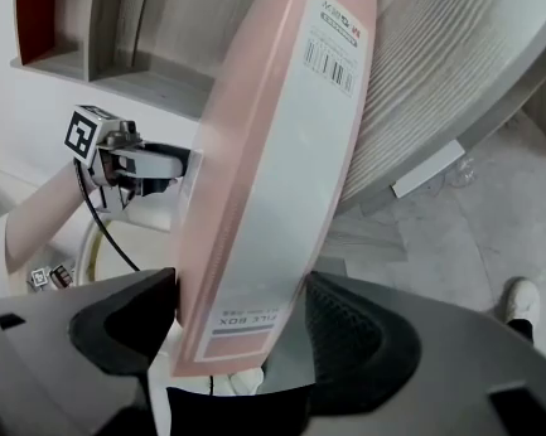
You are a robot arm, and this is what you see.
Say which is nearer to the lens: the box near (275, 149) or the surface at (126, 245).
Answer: The box near (275, 149), I think.
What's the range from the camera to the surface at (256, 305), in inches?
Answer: That's 3.3 inches.
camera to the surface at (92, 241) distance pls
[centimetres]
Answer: Close to 47.4 centimetres.
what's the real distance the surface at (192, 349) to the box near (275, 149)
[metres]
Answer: That's roughly 0.094 metres.
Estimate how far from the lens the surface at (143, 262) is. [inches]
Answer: That's 23.6 inches.
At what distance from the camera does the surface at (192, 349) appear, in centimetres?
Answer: 7.7 centimetres.
